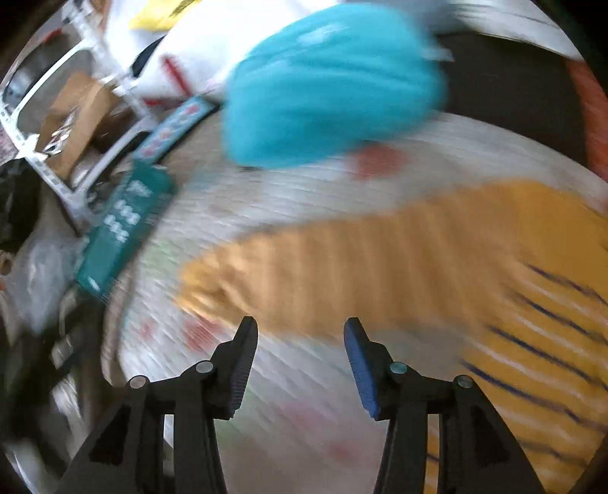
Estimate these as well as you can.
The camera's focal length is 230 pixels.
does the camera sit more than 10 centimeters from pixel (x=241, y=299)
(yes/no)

yes

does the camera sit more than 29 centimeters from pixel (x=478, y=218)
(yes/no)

no

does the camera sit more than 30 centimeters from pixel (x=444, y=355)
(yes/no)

no

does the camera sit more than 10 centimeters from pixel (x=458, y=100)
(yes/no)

yes

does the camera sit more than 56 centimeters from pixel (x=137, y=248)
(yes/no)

no

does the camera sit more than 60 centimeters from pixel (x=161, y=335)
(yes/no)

no

